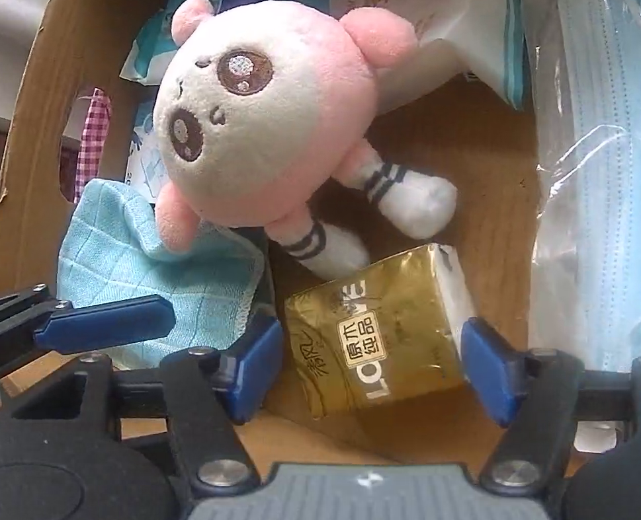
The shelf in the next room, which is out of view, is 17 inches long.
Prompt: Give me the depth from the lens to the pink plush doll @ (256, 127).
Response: 165 mm

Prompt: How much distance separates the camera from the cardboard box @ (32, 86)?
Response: 262 mm

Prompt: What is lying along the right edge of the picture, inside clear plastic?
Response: It looks like a pack of pale blue disposable face masks.

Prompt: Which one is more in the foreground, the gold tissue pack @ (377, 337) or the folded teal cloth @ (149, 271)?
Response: The gold tissue pack

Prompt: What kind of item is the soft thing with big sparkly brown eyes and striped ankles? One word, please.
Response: Plushie

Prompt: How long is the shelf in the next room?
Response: 17 inches

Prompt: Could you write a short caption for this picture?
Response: A robotic gripper reaches into a cardboard box of assorted household items.

